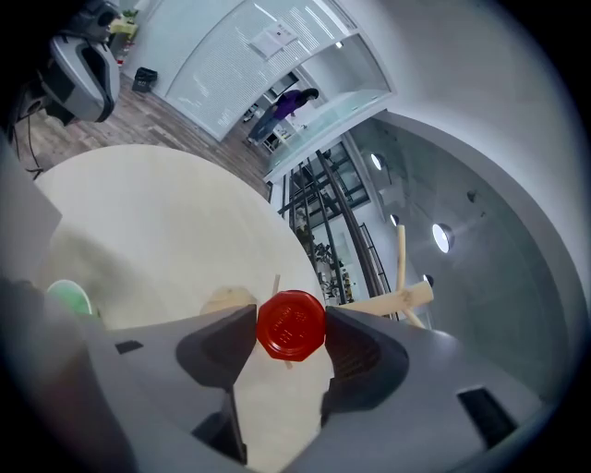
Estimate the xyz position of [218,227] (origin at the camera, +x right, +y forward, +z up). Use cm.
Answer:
(-20.0, 34.5, 2.8)

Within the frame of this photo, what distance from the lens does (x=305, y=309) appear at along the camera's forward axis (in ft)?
0.30

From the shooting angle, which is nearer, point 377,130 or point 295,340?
point 295,340

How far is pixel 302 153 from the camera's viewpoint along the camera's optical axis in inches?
71.58

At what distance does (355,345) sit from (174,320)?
11.26 inches

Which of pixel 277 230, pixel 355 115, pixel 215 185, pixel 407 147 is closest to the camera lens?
pixel 215 185

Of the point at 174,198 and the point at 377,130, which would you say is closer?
the point at 174,198

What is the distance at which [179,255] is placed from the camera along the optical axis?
0.24 metres

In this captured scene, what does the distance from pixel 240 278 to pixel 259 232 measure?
0.18 m

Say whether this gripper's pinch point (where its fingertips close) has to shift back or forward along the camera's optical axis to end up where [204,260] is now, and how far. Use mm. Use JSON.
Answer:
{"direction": "forward", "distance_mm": 175}

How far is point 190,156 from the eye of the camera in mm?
338

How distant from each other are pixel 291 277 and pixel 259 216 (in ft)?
0.83

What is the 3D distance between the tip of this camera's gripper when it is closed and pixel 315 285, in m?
0.54

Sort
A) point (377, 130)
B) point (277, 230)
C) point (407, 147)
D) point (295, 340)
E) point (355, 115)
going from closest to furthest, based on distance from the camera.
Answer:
1. point (295, 340)
2. point (277, 230)
3. point (355, 115)
4. point (407, 147)
5. point (377, 130)

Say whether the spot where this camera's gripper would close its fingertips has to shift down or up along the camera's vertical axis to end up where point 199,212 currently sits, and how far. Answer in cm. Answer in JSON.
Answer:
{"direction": "up", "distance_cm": 11.9}

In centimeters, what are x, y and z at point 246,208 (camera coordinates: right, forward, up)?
(-16.3, 46.2, 10.3)

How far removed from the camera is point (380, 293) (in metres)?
0.68

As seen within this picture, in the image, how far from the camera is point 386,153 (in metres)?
3.46

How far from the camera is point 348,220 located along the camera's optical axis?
1035mm

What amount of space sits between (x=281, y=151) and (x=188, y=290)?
2610mm

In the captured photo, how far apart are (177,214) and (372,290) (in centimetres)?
90.3

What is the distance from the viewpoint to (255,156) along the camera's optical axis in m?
2.17

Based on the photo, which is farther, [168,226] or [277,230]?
[277,230]

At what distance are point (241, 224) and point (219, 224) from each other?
0.08 metres

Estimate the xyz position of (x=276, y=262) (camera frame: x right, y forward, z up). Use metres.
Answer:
(-0.058, 0.471, -0.085)

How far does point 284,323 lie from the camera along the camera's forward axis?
9.0 centimetres

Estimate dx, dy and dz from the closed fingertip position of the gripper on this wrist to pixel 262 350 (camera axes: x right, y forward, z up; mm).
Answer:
(-68, 176, -222)
